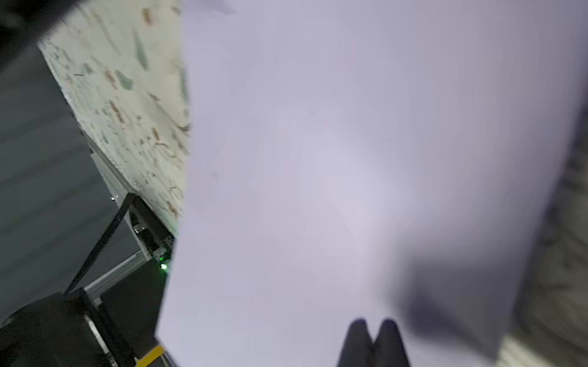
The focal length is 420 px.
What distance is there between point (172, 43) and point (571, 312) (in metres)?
0.127

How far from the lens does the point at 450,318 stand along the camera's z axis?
0.095 m

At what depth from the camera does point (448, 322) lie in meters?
0.097

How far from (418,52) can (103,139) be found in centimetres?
44.5

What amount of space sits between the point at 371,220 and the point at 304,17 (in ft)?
0.150

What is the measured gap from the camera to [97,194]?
27.74 inches

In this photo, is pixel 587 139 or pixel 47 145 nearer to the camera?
pixel 587 139

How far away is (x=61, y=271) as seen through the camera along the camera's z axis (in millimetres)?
729

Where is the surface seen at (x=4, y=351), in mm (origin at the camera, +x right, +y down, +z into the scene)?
(-197, 105, 366)

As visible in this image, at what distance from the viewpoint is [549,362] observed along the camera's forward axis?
83 millimetres

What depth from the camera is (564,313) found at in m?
0.072

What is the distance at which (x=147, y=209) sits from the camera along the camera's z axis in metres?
0.449

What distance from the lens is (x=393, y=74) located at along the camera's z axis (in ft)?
0.227

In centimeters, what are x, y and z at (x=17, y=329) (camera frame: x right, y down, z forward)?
(-19.6, 9.5, 37.6)

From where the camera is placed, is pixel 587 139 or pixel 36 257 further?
pixel 36 257

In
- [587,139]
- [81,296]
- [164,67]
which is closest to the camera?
[587,139]

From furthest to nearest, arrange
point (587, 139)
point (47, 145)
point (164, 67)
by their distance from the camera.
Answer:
point (47, 145) > point (164, 67) > point (587, 139)

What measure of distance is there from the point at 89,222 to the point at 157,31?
0.629m

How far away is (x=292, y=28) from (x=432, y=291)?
6.1 cm

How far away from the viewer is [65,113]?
619 millimetres

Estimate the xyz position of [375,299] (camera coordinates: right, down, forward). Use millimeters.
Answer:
(22, 27, 110)

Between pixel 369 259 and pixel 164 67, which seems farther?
pixel 164 67
